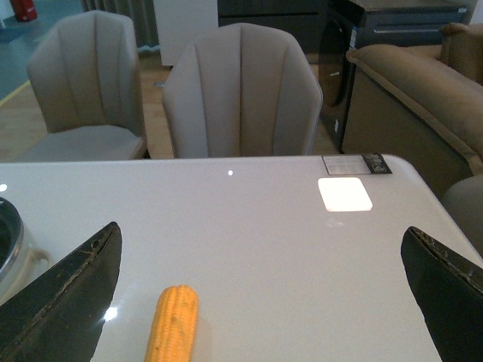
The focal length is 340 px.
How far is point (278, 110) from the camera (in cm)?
105.8
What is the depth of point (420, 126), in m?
1.194
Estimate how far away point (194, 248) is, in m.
0.562
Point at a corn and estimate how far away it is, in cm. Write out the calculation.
Position in the image: (175, 319)
Edge pixels: (153, 320), (195, 329)
Size in the image = √((195 − 153)² + (329 − 320)²) = 43 px
Actual size ≈ 4.9 cm
Distance = focal length × actual size / size in the image = 340 × 4.9 / 43 = 38.7 cm
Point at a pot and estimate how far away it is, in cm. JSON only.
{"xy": [3, 267], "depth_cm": 35.2}
